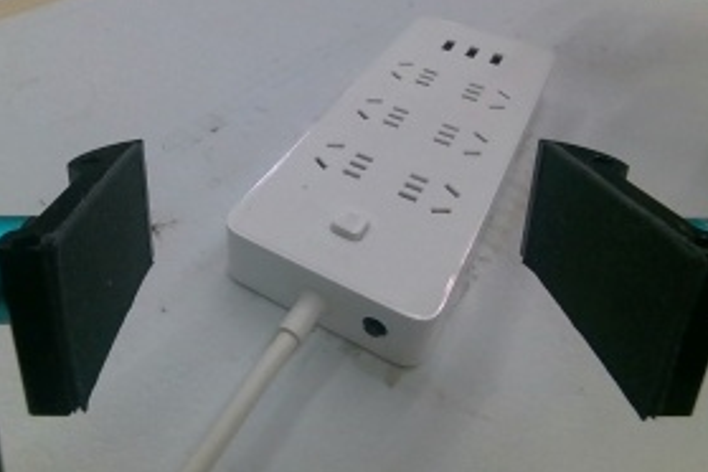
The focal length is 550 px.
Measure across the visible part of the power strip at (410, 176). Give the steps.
Real span ≈ 8.4 cm
Opposite edges: (315, 127), (487, 216)
Span in the image = √((487 - 315)² + (216 - 127)²) = 194 px
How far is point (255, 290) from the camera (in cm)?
22.2
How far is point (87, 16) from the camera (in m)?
0.40
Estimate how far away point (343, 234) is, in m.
0.21
